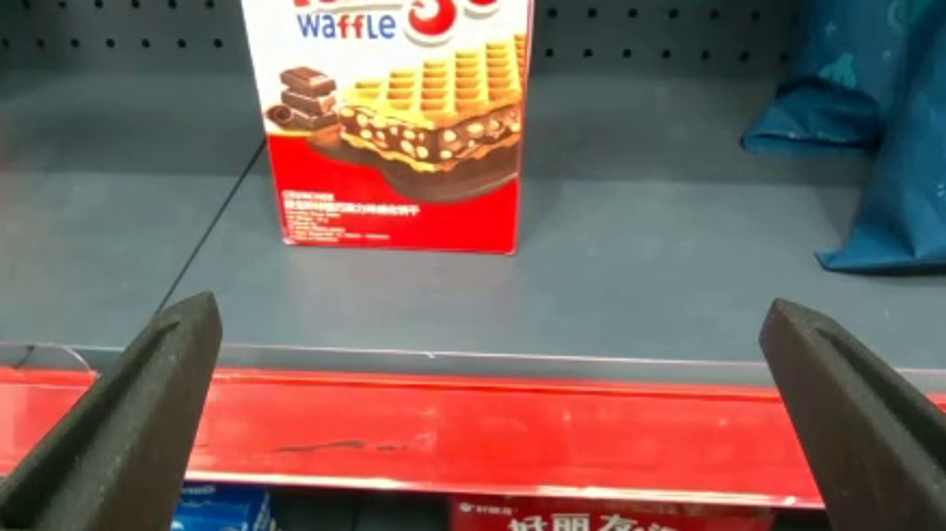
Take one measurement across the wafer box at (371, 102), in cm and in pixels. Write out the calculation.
Actual span ≈ 10.2 cm
Endpoints: (262, 102), (523, 102)
Span in pixels = 523 − 262 = 261 px
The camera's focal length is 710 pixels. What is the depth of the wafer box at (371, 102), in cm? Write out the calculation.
Depth = focal length × actual span / span in pixels = 710 × 10.2 / 261 = 27.7 cm
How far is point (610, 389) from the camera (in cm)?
23.8
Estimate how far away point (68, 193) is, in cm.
35.2
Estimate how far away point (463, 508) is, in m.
0.596
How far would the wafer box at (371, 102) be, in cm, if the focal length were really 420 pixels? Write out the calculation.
Depth = focal length × actual span / span in pixels = 420 × 10.2 / 261 = 16.4 cm
